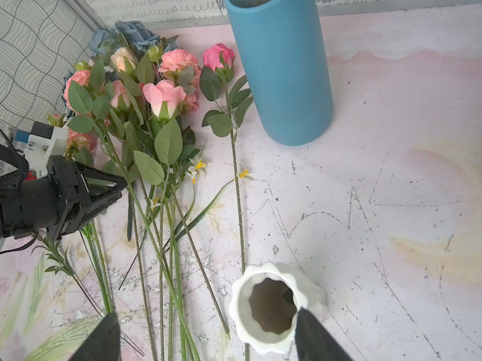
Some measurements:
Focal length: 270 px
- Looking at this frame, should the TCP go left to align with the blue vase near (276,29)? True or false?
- False
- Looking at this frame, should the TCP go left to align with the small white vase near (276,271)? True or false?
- False
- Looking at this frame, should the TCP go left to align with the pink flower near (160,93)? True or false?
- True
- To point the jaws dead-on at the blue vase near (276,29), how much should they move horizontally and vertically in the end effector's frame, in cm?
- Go 6.0 cm to the right and 8.6 cm up.
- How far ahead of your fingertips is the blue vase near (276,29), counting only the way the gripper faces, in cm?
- 19.6 cm more.
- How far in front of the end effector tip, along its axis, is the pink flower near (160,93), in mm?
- It's 351 mm.
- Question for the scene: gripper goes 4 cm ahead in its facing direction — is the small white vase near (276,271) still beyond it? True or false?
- True
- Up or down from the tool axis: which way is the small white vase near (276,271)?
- Move down.
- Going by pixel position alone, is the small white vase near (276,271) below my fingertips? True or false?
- False.
